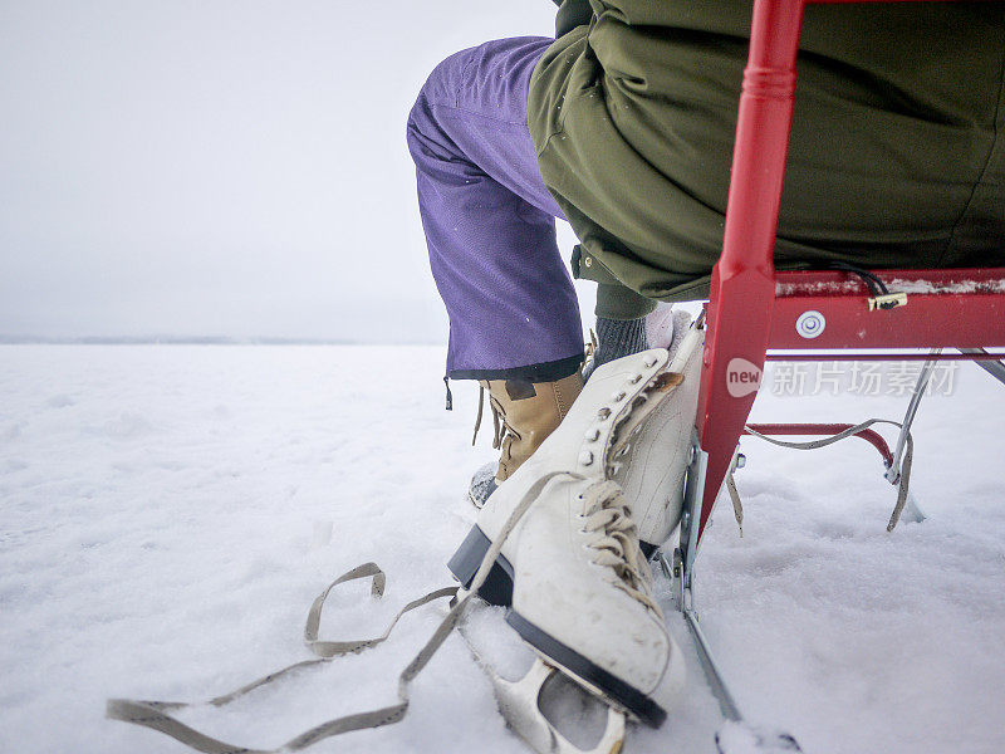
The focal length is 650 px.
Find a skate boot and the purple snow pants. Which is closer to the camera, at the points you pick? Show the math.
Skate boot: pixel (597, 530), depth ≈ 47.0 cm
Purple snow pants: pixel (491, 218), depth ≈ 69.4 cm
Depths: 47.0 < 69.4
Closer: skate boot
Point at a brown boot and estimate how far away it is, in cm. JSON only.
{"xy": [521, 422], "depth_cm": 72.8}
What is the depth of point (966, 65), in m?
0.37
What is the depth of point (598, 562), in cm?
44.8
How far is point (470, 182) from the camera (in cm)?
69.5
